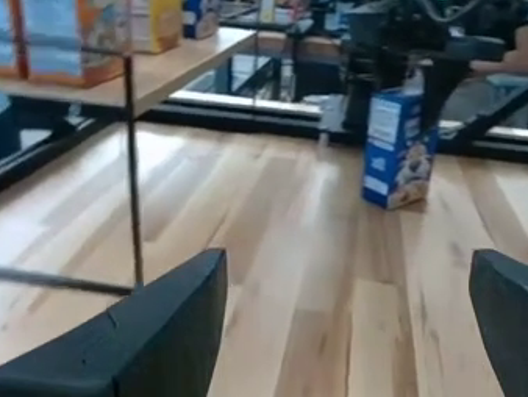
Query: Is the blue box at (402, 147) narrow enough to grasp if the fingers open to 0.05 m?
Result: no
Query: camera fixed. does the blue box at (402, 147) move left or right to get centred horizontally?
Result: left
